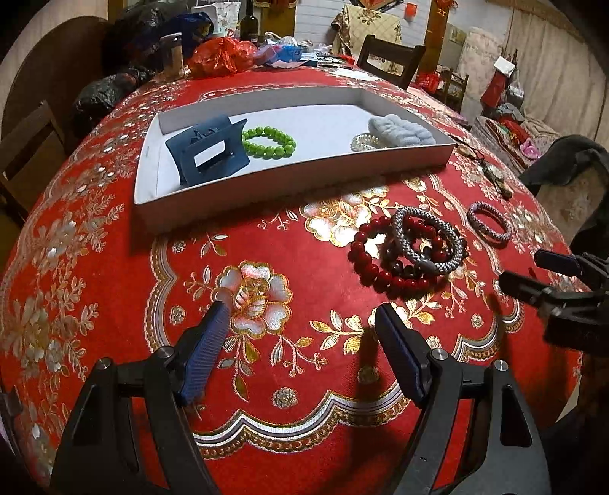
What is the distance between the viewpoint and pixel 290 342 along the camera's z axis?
117 millimetres

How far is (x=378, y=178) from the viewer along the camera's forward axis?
21.1cm

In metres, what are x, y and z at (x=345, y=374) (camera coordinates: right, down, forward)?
(0.023, 0.065, 0.107)

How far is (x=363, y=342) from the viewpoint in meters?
0.118

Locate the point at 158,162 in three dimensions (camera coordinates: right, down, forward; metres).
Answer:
(-0.158, -0.097, 0.214)

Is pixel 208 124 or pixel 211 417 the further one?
pixel 208 124

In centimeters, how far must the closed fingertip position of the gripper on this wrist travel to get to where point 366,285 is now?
4.4

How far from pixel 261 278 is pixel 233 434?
0.091 metres

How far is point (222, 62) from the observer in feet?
1.592

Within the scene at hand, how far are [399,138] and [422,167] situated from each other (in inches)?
1.84

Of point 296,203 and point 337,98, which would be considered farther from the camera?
point 337,98

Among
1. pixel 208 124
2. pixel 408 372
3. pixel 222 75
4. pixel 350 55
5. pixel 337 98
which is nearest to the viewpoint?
pixel 408 372

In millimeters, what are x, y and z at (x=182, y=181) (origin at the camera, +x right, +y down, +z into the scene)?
(-103, -59, 181)

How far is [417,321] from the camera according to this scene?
12.6cm

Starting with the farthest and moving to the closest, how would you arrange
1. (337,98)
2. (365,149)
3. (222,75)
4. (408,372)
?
(222,75)
(337,98)
(365,149)
(408,372)

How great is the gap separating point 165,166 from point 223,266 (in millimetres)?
152

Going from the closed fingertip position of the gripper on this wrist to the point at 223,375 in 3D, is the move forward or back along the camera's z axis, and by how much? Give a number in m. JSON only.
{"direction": "back", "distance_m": 0.028}

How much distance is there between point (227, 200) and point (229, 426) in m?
0.142

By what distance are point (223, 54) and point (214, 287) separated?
2.298 feet

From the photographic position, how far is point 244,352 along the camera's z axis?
0.112 metres

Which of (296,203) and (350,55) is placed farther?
(350,55)

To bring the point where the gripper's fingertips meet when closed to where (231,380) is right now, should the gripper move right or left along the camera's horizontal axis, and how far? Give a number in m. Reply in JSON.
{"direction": "left", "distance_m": 0.035}

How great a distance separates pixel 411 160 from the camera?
21.0cm

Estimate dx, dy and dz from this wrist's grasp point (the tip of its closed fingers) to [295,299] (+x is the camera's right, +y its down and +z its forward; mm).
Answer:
(-3, -6, 2)

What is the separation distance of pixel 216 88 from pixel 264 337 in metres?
0.527

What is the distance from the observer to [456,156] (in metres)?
0.275

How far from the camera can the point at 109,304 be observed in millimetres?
117
